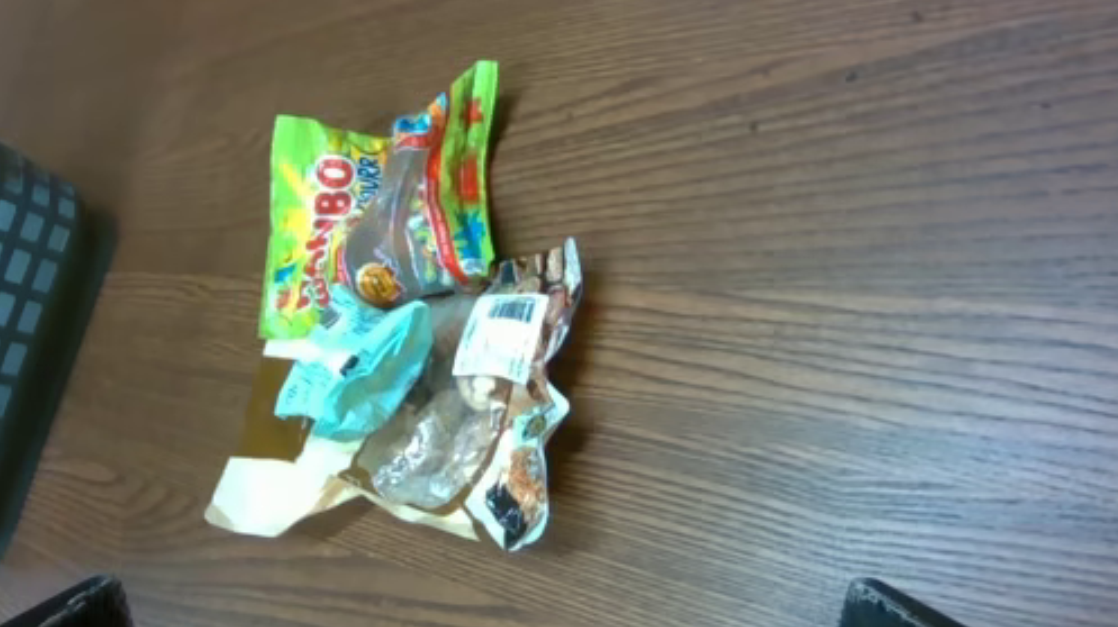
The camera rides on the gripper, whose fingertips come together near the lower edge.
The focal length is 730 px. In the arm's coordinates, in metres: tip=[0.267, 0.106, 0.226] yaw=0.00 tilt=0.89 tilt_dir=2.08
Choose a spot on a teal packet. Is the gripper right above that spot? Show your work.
Teal packet: at (343, 389)
Where the gripper would land: (791, 599)
Offset right in the image ≈ -0.157 m
Offset up in the image ≈ 0.084 m
Image right, in the arm's axes = (cos(yaw), sin(yaw)) = (cos(0.00), sin(0.00)) = (1.000, 0.000)
Image up, in the arm's axes = (-sin(yaw), cos(yaw)) = (0.000, 1.000)
Move = offset right × image right + offset up × image up = -0.157 × (1.000, 0.000) + 0.084 × (0.000, 1.000) = (-0.157, 0.084) m
Target = tip + move = (0.267, 0.106) + (-0.157, 0.084) = (0.110, 0.190) m
Distance to move = √((-0.157)² + 0.084²) = 0.178 m
Lined up (within 0.02 m)? 0.178 ≥ 0.02, so no
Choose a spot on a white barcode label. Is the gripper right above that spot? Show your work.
White barcode label: at (498, 344)
Where the gripper would land: (791, 599)
Offset right in the image ≈ -0.116 m
Offset up in the image ≈ 0.116 m
Image right, in the arm's axes = (cos(yaw), sin(yaw)) = (cos(0.00), sin(0.00)) = (1.000, 0.000)
Image up, in the arm's axes = (-sin(yaw), cos(yaw)) = (0.000, 1.000)
Move = offset right × image right + offset up × image up = -0.116 × (1.000, 0.000) + 0.116 × (0.000, 1.000) = (-0.116, 0.116) m
Target = tip + move = (0.267, 0.106) + (-0.116, 0.116) = (0.151, 0.222) m
Distance to move = √((-0.116)² + 0.116²) = 0.164 m
Lined up (within 0.02 m)? 0.164 ≥ 0.02, so no
